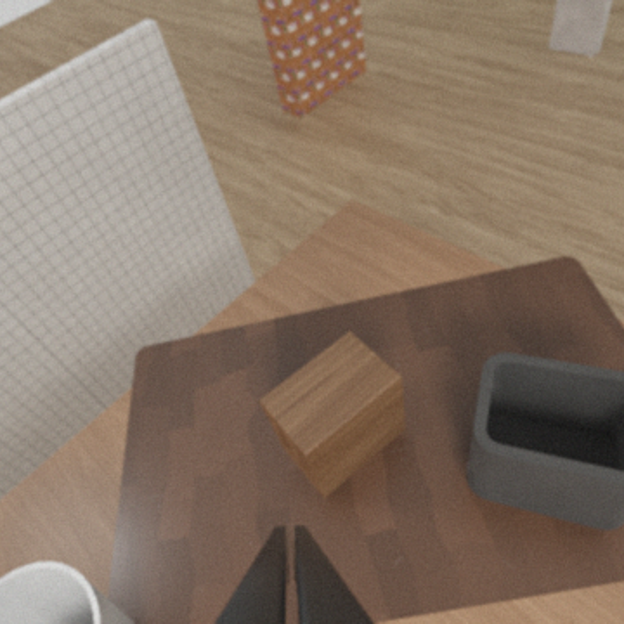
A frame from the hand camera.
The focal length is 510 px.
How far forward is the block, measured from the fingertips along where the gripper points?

The approach depth from the fingertips to the block is about 18.4 cm.

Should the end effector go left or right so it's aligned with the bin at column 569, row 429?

The side of the gripper that the bin is on is the right.

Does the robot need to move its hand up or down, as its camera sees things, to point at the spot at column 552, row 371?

In the gripper's camera frame, the direction toward the spot at column 552, row 371 is up.

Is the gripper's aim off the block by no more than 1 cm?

nope

